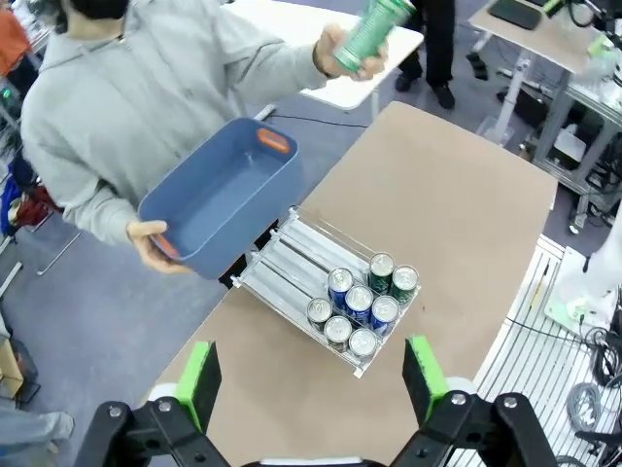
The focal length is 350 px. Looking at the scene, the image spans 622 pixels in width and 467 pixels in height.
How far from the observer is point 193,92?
0.646 meters

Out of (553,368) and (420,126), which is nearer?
(553,368)

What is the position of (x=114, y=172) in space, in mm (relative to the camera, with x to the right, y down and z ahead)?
(-409, -130, 635)

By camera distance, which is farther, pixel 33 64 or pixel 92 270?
pixel 33 64

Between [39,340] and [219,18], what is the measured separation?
2.312 metres

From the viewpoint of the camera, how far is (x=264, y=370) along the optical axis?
29.28 inches

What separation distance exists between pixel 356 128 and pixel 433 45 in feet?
2.563

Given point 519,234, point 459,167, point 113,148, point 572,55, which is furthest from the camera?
point 572,55

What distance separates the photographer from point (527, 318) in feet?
2.729

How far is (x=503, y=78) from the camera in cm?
237.9

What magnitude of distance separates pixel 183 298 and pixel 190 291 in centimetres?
5.5

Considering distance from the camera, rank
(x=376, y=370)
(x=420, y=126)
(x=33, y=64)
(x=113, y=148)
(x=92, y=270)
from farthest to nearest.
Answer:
(x=33, y=64), (x=92, y=270), (x=420, y=126), (x=376, y=370), (x=113, y=148)

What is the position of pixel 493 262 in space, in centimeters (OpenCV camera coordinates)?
(44.9, 6.5, 78.8)

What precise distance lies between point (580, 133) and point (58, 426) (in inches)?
140.21

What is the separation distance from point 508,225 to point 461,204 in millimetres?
143

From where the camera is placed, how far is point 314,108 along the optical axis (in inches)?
94.07

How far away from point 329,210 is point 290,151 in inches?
9.65

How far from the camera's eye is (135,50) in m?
0.522

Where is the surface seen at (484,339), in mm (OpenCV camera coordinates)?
(393, 235, 708)

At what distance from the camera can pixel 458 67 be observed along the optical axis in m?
2.477

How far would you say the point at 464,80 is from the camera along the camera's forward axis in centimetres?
239.1

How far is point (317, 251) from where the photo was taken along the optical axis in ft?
2.815

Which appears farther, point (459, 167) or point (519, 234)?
point (459, 167)
